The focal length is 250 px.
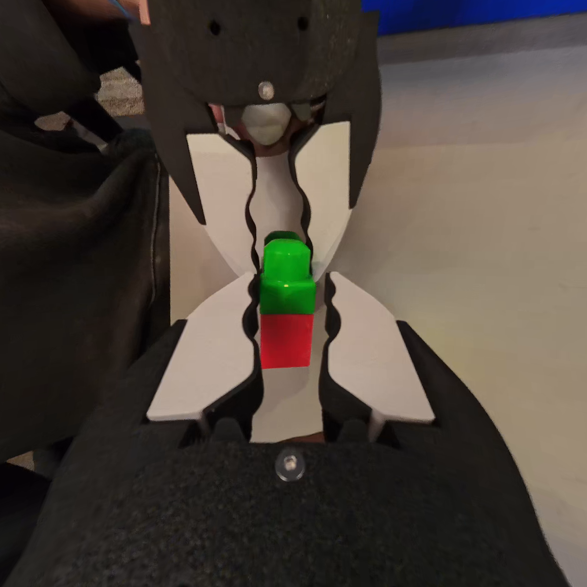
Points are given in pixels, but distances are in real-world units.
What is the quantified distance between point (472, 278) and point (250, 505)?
23.9 cm

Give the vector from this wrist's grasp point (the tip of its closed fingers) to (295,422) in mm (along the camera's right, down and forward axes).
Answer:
(2, 139, 102)

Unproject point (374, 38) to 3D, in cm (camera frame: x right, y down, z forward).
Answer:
(3.1, -9.7, 9.4)

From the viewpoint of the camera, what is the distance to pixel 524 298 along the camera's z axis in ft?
0.677

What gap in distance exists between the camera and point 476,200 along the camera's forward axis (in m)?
0.209

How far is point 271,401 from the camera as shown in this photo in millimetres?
249

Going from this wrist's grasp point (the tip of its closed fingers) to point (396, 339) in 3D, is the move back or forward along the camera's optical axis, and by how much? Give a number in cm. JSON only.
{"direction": "back", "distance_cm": 5.9}

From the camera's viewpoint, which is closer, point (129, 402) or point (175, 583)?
point (175, 583)

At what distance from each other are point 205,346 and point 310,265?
0.089m

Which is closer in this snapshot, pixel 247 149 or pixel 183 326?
pixel 183 326

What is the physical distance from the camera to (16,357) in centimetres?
22.5

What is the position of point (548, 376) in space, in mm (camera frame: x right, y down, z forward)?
(213, 70, 206)

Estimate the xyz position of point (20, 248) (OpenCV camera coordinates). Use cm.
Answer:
(-24.8, -4.1, 22.3)

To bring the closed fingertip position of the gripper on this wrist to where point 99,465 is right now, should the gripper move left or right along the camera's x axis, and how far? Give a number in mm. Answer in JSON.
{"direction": "left", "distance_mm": 40}

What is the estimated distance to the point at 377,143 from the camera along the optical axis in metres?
0.220

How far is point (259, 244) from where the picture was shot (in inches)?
9.68

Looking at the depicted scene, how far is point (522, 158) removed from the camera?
7.93 inches

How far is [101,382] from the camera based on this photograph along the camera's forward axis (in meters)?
0.285

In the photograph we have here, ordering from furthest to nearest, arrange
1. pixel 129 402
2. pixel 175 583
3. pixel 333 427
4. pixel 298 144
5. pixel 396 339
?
pixel 333 427 > pixel 298 144 > pixel 396 339 > pixel 129 402 > pixel 175 583

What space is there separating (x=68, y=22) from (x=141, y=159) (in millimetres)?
126

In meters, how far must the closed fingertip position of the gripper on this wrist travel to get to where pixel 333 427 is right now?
0.172

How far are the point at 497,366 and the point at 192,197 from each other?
0.876ft

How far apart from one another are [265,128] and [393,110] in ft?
0.518

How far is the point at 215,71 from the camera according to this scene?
91 millimetres

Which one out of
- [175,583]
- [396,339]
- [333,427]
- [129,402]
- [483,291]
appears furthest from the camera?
[333,427]

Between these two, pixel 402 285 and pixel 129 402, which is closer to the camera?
pixel 129 402

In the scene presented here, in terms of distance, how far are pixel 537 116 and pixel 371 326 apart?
0.253 m
